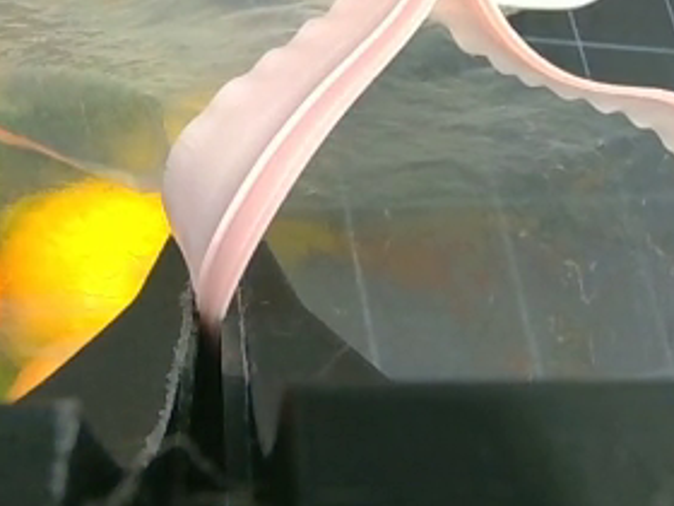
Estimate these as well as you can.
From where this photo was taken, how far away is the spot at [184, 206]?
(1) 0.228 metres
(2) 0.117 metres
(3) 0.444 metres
(2) 0.117 metres
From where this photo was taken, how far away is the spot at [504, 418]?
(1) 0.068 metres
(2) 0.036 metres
(2) 0.036 metres
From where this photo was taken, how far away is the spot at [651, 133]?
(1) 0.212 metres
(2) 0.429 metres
(1) 0.212 metres
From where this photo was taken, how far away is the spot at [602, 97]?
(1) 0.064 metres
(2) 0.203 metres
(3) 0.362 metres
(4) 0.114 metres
(2) 0.203 metres
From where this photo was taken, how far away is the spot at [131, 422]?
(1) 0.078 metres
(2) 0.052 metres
(1) 0.078 metres
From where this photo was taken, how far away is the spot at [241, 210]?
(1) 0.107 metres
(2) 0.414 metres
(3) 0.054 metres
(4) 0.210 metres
(1) 0.107 metres
